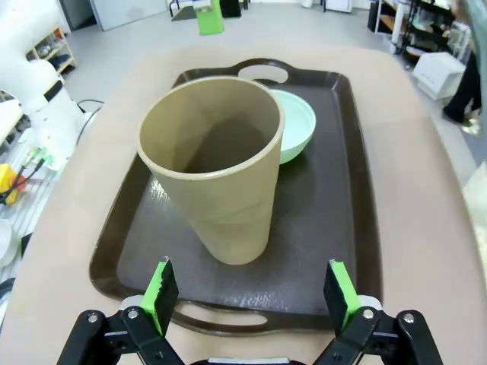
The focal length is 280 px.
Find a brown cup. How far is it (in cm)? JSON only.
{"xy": [214, 163], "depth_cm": 23.2}
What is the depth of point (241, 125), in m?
0.202
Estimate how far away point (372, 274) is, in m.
0.233
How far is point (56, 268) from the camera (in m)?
0.274
